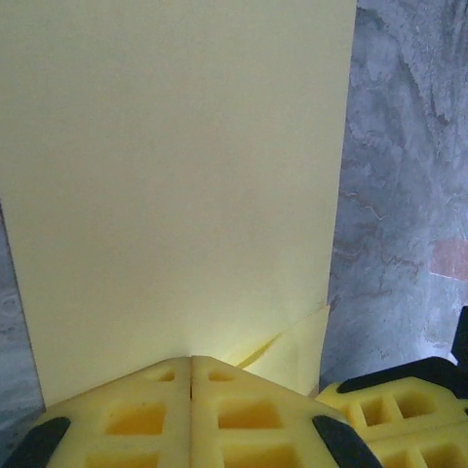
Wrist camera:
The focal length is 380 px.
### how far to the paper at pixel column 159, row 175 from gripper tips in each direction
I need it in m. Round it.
0.01 to the left, 0.05 up and 0.01 forward

